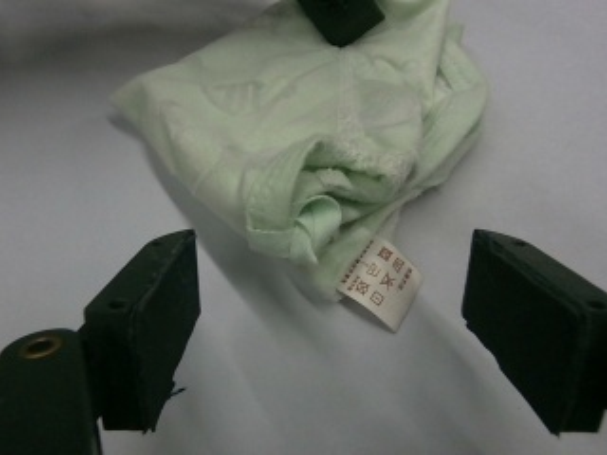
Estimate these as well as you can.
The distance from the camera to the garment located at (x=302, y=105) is 0.142 metres.
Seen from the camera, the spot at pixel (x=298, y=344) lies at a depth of 0.114 metres.
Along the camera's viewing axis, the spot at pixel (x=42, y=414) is 0.048 metres out.
